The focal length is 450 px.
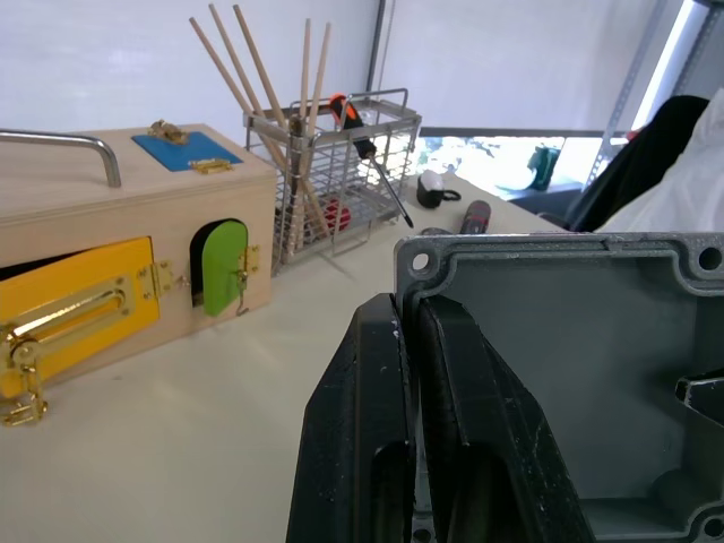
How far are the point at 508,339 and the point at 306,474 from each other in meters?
0.065

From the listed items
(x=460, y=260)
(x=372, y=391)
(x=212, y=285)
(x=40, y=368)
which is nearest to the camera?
(x=372, y=391)

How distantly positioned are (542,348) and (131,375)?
0.983 ft

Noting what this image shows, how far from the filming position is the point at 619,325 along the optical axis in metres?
0.107

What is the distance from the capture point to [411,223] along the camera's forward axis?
0.567 metres

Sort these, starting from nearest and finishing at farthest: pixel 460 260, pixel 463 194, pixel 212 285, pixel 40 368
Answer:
1. pixel 460 260
2. pixel 40 368
3. pixel 212 285
4. pixel 463 194

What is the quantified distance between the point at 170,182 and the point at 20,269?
0.098 meters

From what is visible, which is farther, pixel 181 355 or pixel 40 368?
pixel 181 355

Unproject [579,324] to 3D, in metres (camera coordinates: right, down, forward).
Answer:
(0.052, 0.013, 0.106)

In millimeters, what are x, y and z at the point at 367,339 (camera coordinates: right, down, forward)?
(1, 12, 75)

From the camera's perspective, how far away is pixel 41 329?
252 mm

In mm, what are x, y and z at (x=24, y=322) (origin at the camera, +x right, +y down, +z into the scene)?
(-187, 30, 244)

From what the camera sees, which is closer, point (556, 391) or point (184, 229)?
point (556, 391)

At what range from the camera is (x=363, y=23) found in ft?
2.691

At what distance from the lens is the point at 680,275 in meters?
0.095

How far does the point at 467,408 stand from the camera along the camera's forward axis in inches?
2.44

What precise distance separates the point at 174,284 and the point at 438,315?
28.3 centimetres

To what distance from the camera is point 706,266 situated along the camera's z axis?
0.316ft

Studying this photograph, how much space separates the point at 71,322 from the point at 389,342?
0.263 m

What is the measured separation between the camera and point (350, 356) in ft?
0.245

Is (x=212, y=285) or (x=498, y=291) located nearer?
(x=498, y=291)

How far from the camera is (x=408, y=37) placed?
35.33 inches

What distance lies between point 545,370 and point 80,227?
0.856 ft
